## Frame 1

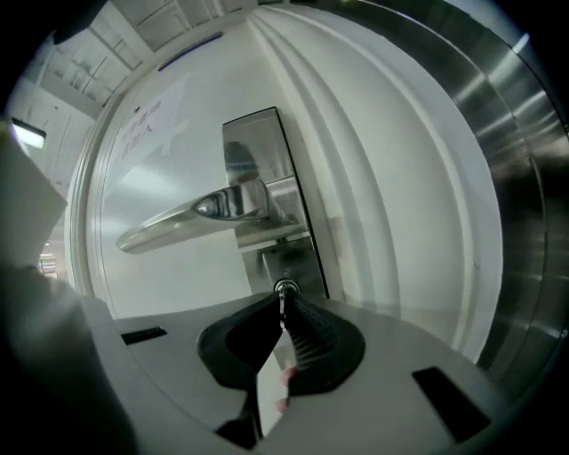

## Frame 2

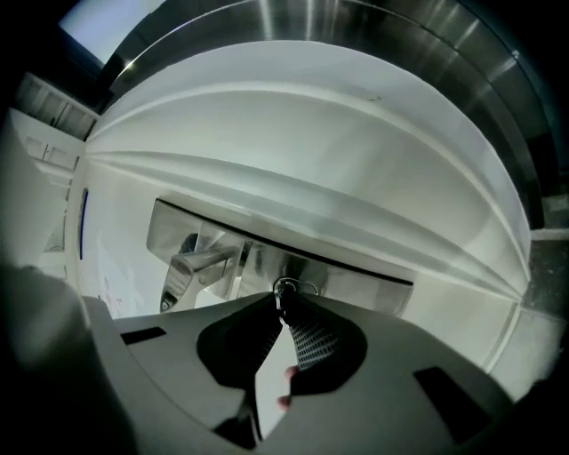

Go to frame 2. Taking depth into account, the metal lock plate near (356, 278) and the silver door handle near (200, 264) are thirteen centimetres apart.
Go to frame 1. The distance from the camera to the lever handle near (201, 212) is six centimetres.
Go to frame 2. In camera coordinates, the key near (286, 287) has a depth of twelve centimetres.
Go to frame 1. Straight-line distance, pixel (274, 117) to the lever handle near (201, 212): thirteen centimetres.
